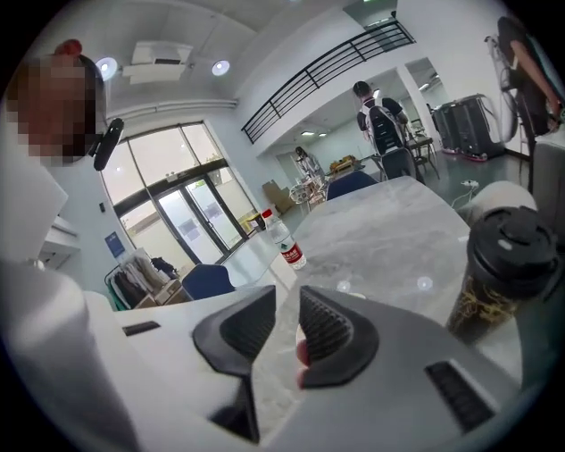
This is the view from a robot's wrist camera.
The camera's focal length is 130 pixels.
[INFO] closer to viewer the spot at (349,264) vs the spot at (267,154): spot at (349,264)
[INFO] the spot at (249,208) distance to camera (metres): 4.4
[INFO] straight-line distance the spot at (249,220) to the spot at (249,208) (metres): 0.5
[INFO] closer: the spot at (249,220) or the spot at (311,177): spot at (311,177)
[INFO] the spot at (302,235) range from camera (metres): 0.7
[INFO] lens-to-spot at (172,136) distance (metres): 3.0
